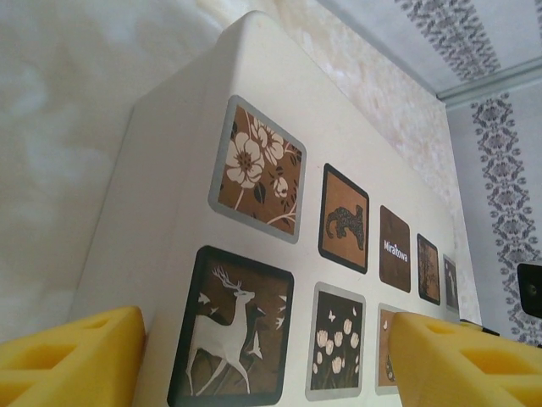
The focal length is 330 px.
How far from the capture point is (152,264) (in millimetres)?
99

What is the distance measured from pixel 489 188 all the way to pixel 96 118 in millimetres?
774

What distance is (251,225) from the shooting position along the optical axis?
0.099 meters

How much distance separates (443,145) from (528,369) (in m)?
0.652

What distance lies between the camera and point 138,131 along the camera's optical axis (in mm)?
152

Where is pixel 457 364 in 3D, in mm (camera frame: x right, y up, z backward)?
(37, -31, -64)

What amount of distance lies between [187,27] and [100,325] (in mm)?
188

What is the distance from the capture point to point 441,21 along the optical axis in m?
0.481

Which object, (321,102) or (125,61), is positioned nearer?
(321,102)

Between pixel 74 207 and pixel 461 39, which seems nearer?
pixel 74 207

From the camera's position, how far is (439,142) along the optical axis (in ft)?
2.025

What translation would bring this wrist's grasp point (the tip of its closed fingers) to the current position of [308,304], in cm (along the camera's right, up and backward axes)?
(1.4, 0.1, -2.0)

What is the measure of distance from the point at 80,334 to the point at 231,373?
38 mm

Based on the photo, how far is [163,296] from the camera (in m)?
0.088

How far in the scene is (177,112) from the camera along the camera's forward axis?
0.127 meters

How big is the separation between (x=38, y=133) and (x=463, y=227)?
0.715 meters

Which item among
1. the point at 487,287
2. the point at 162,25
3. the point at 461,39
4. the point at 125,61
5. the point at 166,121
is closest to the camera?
the point at 166,121

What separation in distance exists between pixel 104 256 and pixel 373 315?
0.379 ft

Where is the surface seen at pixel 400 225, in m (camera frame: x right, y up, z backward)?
(0.075, -0.010, -0.184)

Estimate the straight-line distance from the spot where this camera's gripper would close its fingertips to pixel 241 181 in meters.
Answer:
0.042

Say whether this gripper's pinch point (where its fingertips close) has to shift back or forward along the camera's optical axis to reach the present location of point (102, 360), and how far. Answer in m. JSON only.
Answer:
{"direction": "back", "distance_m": 0.023}

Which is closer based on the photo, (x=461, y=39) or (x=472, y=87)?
(x=461, y=39)

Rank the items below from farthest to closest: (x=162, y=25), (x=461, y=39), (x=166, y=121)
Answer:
(x=461, y=39), (x=162, y=25), (x=166, y=121)

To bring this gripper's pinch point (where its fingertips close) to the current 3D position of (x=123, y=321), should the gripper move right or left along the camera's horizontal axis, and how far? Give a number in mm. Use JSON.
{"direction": "left", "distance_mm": 36}

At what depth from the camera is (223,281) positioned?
0.292 feet

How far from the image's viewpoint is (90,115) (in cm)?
15.5

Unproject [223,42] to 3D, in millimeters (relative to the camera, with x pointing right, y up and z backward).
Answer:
(-15, 58, -118)
